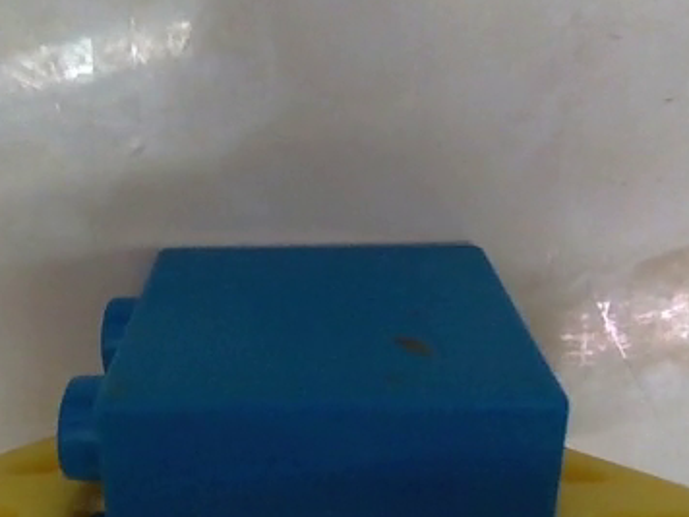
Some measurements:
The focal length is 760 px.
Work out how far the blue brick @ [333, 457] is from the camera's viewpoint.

6.7 centimetres.

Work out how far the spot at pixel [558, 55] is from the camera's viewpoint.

8.4 centimetres.

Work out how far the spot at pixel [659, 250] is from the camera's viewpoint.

9.4 centimetres.

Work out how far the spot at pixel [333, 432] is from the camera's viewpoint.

6.6 centimetres.

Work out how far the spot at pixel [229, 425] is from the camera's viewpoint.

6.5 centimetres.

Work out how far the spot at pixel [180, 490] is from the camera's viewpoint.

6.7 centimetres.

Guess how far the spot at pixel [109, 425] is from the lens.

6.5 centimetres.

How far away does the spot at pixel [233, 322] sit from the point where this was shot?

7.6 centimetres.

